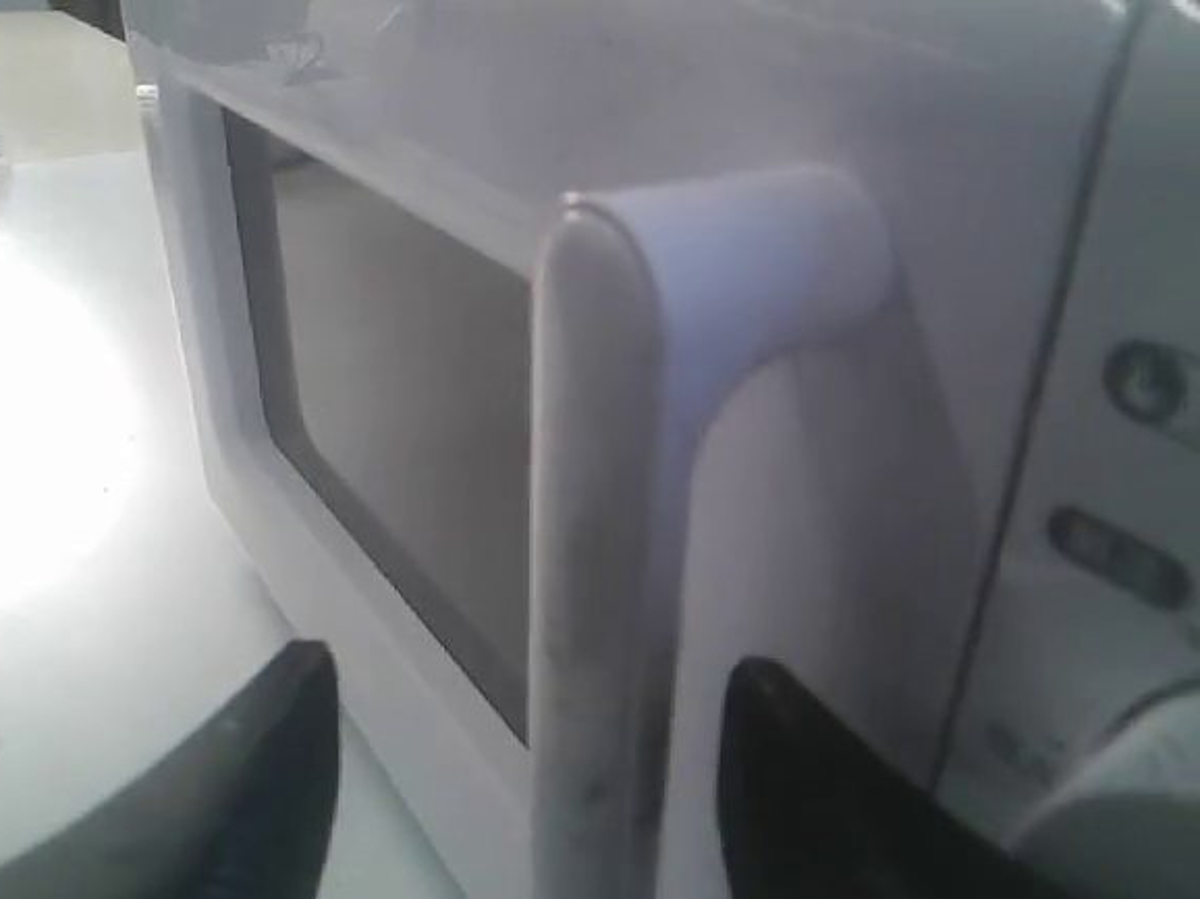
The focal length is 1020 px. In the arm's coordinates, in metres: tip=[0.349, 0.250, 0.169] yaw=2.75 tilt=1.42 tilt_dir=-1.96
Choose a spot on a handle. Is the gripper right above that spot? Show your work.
Handle: at (598, 625)
Where the gripper would land: (528, 728)
Offset right in the image ≈ 0.008 m
Offset up in the image ≈ -0.002 m
Image right, in the arm's axes = (cos(yaw), sin(yaw)) = (cos(2.75), sin(2.75)) = (-0.924, 0.382)
Image up, in the arm's axes = (-sin(yaw), cos(yaw)) = (-0.382, -0.924)
Move = offset right × image right + offset up × image up = 0.008 × (-0.924, 0.382) + (-0.002) × (-0.382, -0.924) = (-0.007, 0.005) m
Goal = tip + move = (0.349, 0.250) + (-0.007, 0.005) = (0.342, 0.255) m
Distance to move = √((-0.007)² + 0.005²) = 0.009 m
Lined up (within 0.02 m)? 0.009 < 0.02, so yes
